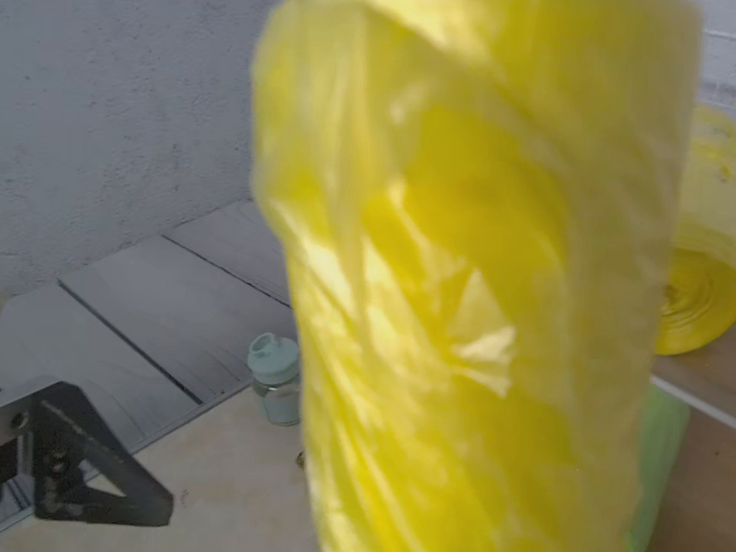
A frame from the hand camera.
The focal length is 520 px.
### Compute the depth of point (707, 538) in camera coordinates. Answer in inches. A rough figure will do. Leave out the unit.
11

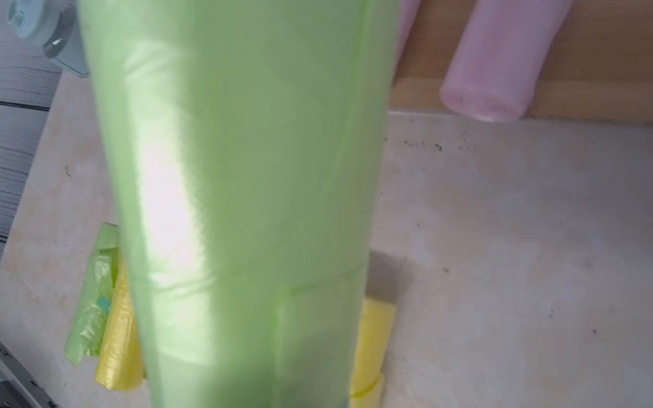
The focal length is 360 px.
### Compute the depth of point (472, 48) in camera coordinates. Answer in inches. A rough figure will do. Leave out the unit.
9

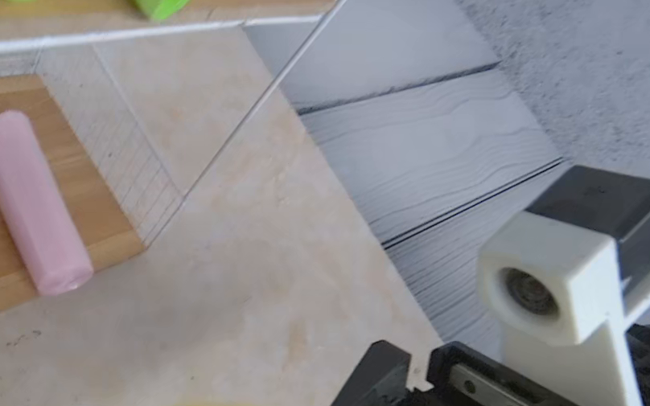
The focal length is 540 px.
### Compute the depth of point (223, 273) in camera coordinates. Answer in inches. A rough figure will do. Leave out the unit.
21

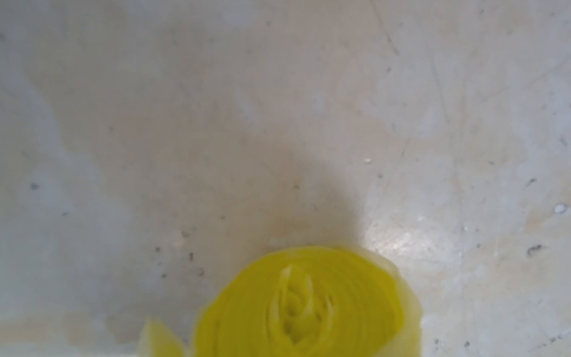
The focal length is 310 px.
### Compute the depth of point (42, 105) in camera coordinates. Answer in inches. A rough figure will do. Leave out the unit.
3

